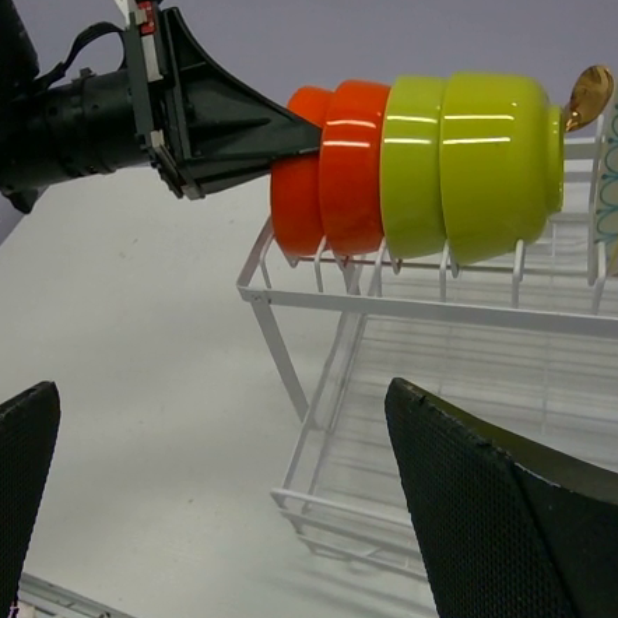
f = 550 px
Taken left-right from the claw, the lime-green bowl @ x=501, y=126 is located 0.13 m right.
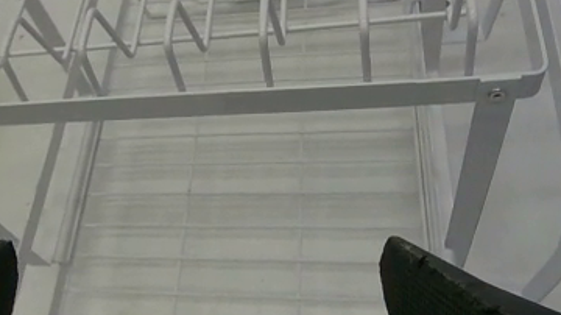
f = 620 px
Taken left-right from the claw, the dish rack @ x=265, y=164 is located 0.05 m right.
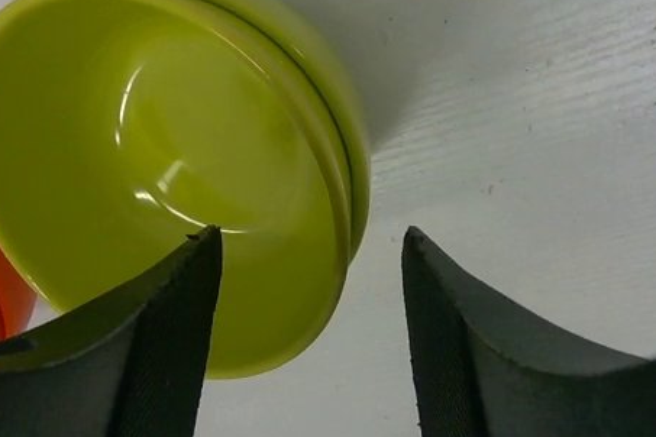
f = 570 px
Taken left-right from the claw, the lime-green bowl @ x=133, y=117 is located 0.06 m left.
